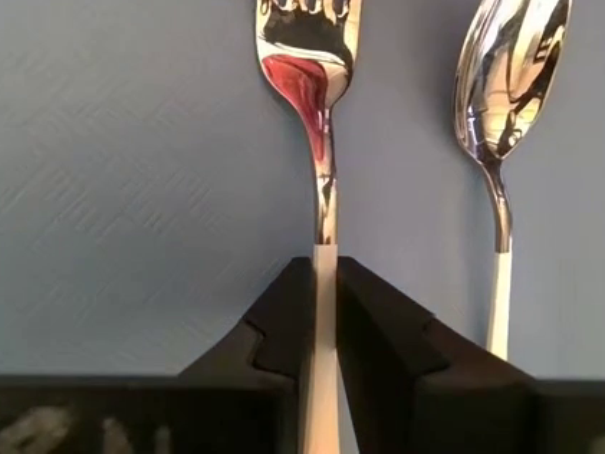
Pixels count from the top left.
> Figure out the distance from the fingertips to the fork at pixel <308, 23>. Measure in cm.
5.6
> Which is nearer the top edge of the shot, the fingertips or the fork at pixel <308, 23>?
the fork at pixel <308, 23>
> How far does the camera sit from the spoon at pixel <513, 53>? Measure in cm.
10.0
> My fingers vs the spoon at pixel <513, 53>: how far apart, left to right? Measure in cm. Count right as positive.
4.0
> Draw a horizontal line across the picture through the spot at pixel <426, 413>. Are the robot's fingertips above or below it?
above
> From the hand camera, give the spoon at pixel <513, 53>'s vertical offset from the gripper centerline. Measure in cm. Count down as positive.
-5.0
